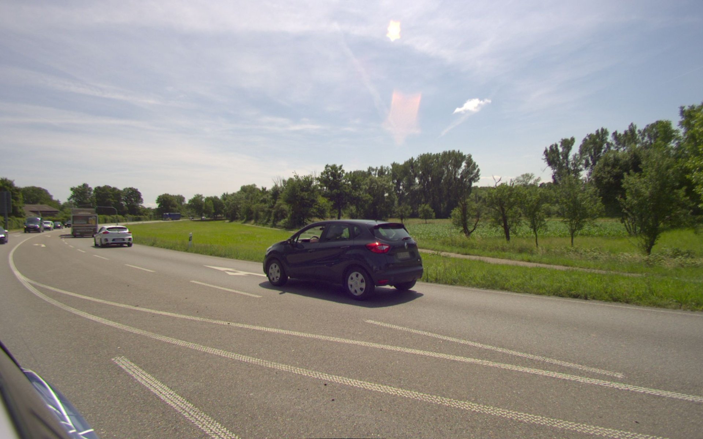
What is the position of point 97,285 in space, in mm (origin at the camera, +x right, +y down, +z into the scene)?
(-6158, 1615, 9038)

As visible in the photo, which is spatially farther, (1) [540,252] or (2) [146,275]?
(1) [540,252]

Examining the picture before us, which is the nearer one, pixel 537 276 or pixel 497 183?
pixel 537 276

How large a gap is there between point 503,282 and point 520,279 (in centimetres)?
64

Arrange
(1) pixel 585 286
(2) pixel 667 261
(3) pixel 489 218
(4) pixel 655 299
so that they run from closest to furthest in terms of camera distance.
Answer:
(4) pixel 655 299, (1) pixel 585 286, (2) pixel 667 261, (3) pixel 489 218

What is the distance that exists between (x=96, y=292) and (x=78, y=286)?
141 centimetres

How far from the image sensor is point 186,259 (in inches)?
641

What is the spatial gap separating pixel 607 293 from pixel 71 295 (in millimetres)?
10815

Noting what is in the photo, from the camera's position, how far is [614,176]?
30.6 meters

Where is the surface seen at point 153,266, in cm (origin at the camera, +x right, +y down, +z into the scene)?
(-703, 171, 1337)

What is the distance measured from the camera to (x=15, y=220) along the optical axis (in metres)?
70.6

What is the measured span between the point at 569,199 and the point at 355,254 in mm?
18602

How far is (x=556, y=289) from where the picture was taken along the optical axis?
24.9ft

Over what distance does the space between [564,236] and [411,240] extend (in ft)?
115

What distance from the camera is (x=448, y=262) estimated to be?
6.94 meters

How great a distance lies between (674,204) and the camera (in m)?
17.2

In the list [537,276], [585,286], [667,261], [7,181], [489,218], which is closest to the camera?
[585,286]

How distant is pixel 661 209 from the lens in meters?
17.3

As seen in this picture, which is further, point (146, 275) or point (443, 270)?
point (146, 275)

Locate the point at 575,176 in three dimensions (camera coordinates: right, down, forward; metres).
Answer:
(13.26, -2.32, 21.09)

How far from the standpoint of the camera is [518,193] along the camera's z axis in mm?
23132

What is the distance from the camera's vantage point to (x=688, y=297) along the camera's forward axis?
21.1 feet

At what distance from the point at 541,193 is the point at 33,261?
88.3 ft
